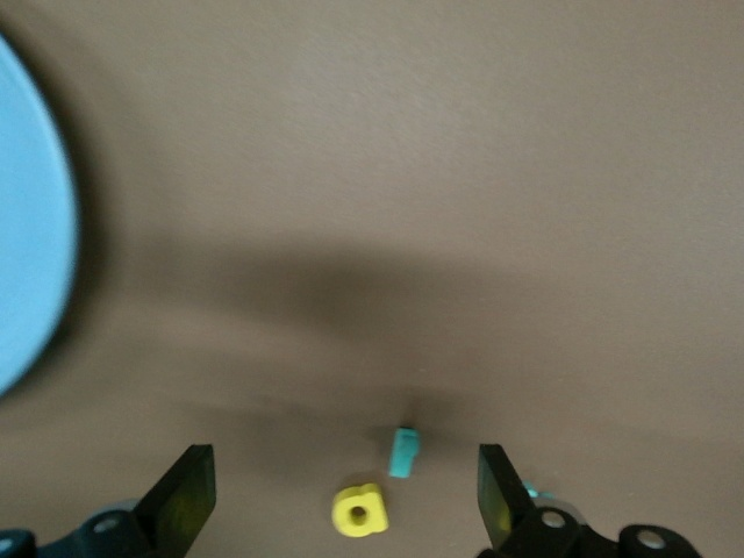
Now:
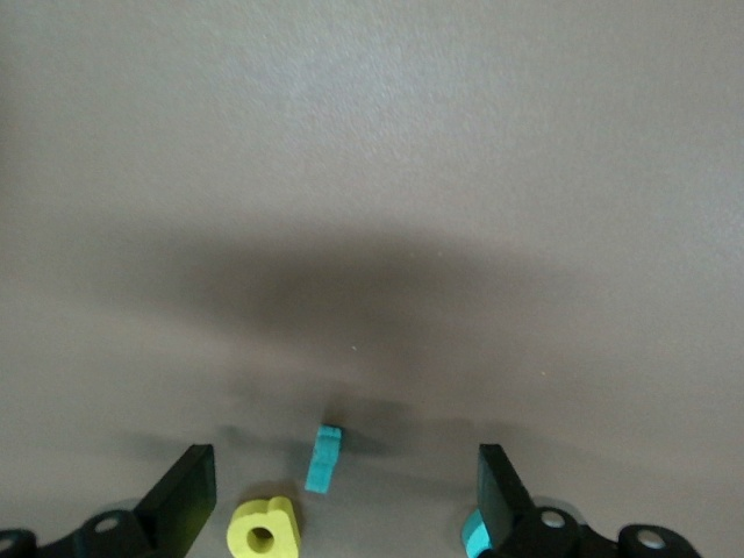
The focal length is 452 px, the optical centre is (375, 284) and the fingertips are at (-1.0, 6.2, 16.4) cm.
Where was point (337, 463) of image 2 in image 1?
[416, 454]
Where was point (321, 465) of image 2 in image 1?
[402, 456]
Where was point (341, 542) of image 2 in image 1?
[422, 515]
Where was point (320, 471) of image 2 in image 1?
[401, 461]
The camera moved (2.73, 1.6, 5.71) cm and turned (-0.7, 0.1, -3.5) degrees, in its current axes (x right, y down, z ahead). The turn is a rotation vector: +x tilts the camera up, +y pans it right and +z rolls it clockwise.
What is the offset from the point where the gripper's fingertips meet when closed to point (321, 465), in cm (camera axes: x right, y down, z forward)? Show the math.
In image 1: (402, 456)
Lens distortion: small
Without the rotation = (402, 456) rotated by (0.7, -0.1, 3.5) degrees = (391, 451)
Shift in x = 391 - 321 = 70 px
Pixels from centre = 391 - 375 = 16 px
Depth = (focal length * move right - pixels from centre * move ahead) / shift = (452 * 2.73 - 16 * 5.71) / 70 = (1233.96 - 91.36) / 70 = 1142.6 / 70 = 16.3 cm
Right of the camera = (x - centre x) * depth / focal length = (321 - 375) * 16.3 / 452 = -1.9 cm
Down from the camera = (y - centre y) * depth / focal length = (465 - 284) * 16.3 / 452 = 6.5 cm
From the fingertips = (right, down, depth) - fingertips = (-1.9, 6.5, 16.3) - (-1.0, 6.2, 16.4) = (-0.9, 0.3, -0.1) cm
Would closing now pinch that exact spot? yes
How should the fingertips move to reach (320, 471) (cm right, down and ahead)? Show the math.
In image 1: (401, 461)
Lens distortion: small
Without the rotation = (401, 461) rotated by (0.7, -0.1, 3.5) degrees = (389, 456)
Shift in x = 389 - 320 = 69 px
Pixels from centre = 389 - 375 = 14 px
Depth = (focal length * move right - pixels from centre * move ahead) / shift = (452 * 2.73 - 14 * 5.71) / 69 = (1233.96 - 79.94) / 69 = 1154.02 / 69 = 16.7 cm
Right of the camera = (x - centre x) * depth / focal length = (320 - 375) * 16.7 / 452 = -2.0 cm
Down from the camera = (y - centre y) * depth / focal length = (471 - 284) * 16.7 / 452 = 6.9 cm
From the fingertips = (right, down, depth) - fingertips = (-2.0, 6.9, 16.7) - (-1.0, 6.2, 16.4) = (-1.0, 0.7, 0.3) cm
Would closing now pinch that exact spot? yes
